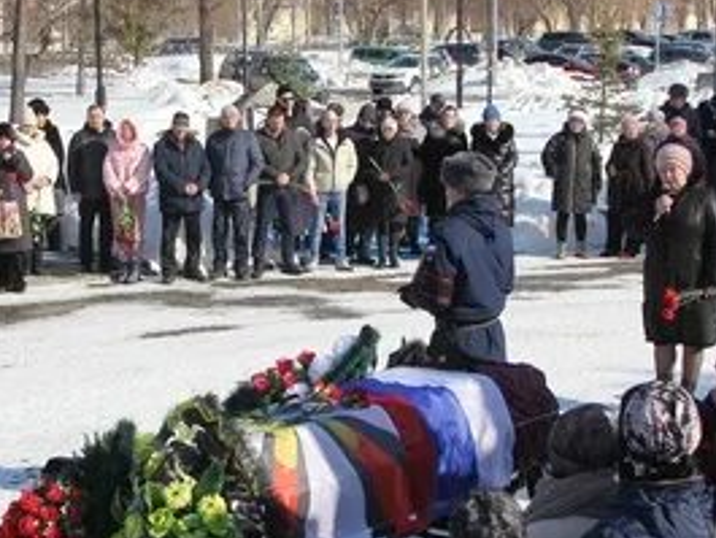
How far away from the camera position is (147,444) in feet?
20.5

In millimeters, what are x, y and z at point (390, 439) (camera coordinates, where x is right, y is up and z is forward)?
(124, -654, 6882)

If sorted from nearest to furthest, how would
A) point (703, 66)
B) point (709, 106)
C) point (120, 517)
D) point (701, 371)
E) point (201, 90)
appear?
point (120, 517) < point (701, 371) < point (709, 106) < point (201, 90) < point (703, 66)

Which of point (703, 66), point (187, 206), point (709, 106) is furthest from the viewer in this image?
point (703, 66)

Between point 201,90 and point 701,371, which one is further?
point 201,90

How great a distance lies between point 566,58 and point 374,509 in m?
56.3

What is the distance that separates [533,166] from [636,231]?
14.7ft

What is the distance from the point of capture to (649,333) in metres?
10.5

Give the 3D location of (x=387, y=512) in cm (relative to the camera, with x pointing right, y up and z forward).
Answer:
(11, -92, 675)

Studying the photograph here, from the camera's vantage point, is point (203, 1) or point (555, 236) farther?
point (203, 1)

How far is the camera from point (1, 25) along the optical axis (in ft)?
188

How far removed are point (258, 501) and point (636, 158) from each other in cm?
1363

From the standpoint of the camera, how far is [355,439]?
673 cm

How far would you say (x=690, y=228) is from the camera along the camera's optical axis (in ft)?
33.3

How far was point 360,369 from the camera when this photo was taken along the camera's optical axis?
25.0 ft

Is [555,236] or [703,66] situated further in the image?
[703,66]

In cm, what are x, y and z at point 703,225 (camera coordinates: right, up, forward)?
(193, 24, 1015)

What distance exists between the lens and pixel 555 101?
45.0 metres

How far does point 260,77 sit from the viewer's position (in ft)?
156

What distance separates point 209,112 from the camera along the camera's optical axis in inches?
1507

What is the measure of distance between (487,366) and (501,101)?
37355 mm

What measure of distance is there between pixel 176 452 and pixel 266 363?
23.6 ft

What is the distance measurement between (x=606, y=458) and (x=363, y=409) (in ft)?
7.44
